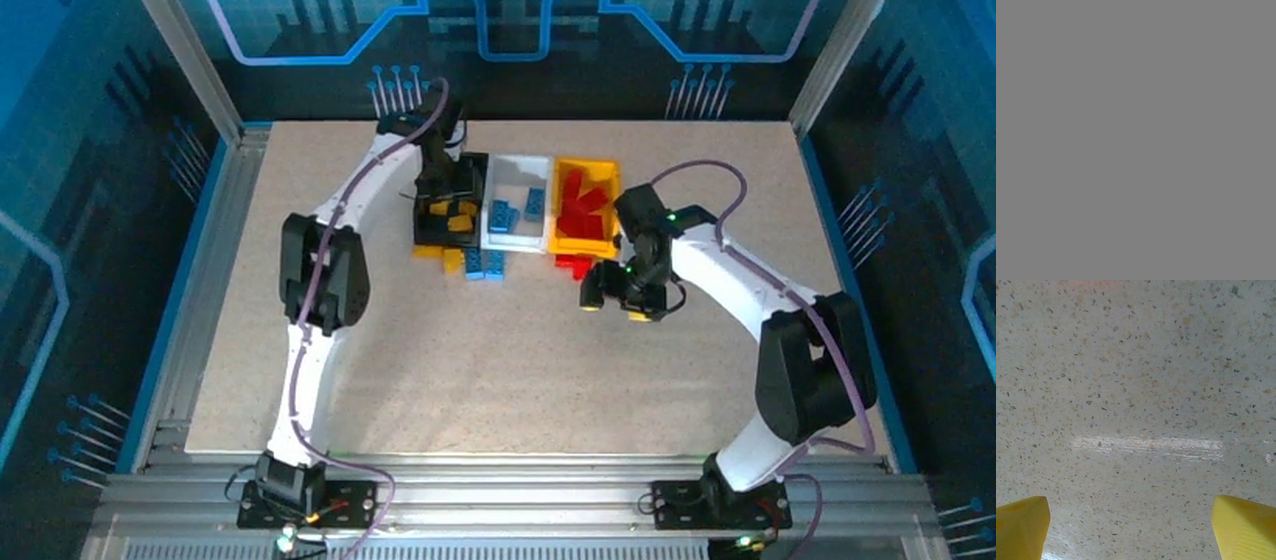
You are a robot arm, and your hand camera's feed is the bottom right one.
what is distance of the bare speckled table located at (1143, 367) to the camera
Roughly 14.6 centimetres from the viewpoint.
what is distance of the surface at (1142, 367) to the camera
Roughly 14.6 centimetres from the viewpoint.
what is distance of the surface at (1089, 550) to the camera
Roughly 23.2 centimetres from the viewpoint.
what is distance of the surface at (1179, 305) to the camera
Roughly 12.8 centimetres from the viewpoint.
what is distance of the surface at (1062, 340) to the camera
Roughly 15.2 centimetres from the viewpoint.
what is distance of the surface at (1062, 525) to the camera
Roughly 22.8 centimetres from the viewpoint.
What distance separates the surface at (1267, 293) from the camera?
11.7 centimetres from the camera.
